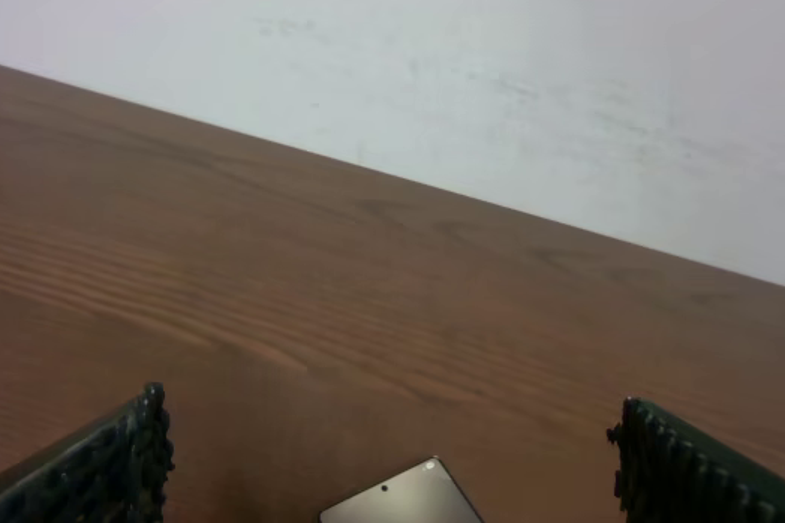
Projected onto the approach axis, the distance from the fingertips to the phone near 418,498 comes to 9.9 cm.
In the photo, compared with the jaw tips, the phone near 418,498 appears lower.
